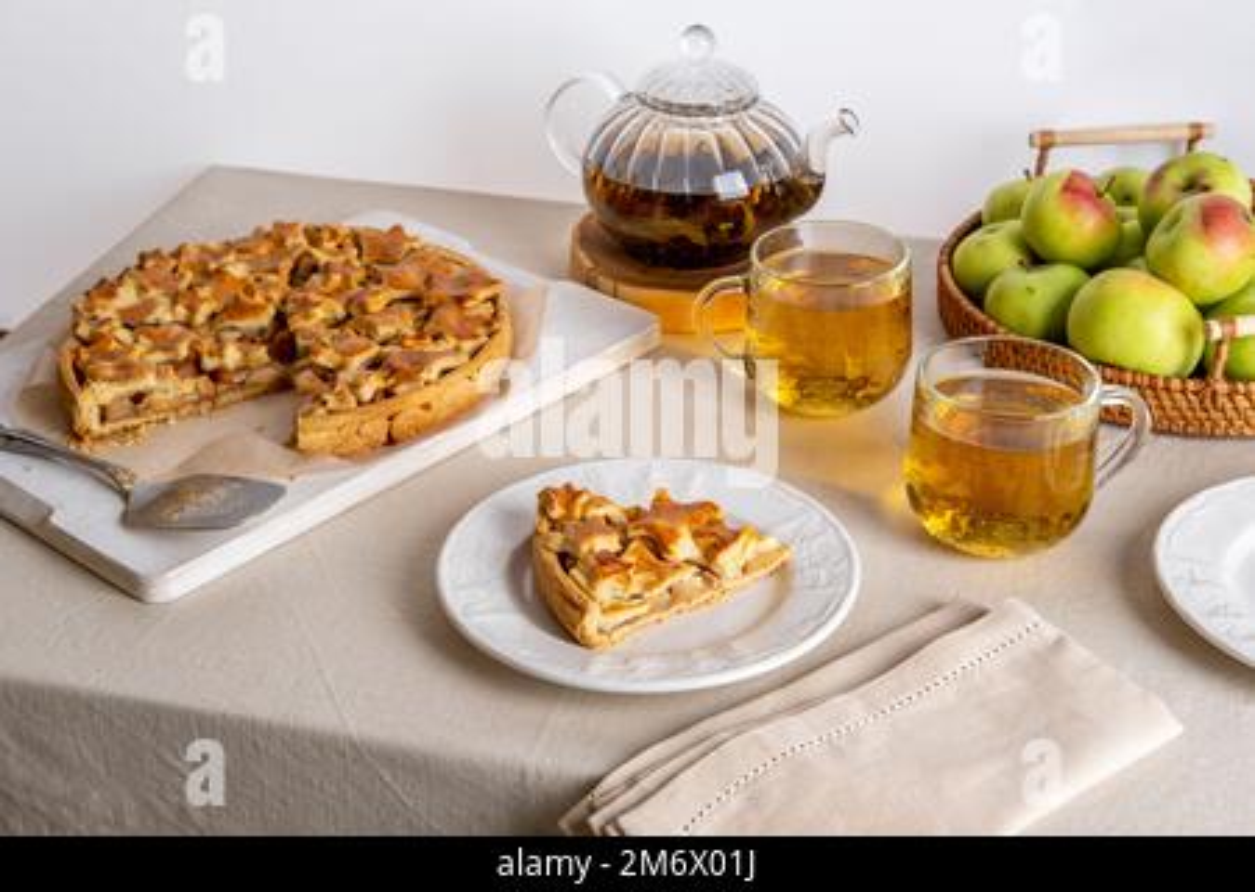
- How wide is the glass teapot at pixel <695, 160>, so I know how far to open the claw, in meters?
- About 0.156m.
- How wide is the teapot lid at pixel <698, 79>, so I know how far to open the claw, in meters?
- About 0.065m.
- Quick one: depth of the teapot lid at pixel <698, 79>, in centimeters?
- The teapot lid at pixel <698, 79> sits about 157.4cm away.
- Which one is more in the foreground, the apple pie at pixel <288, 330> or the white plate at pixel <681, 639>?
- The nearer one is the white plate.
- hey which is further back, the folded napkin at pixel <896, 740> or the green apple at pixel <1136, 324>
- Farther: the green apple
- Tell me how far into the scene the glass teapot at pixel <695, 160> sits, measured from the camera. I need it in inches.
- Maybe 61.3in.
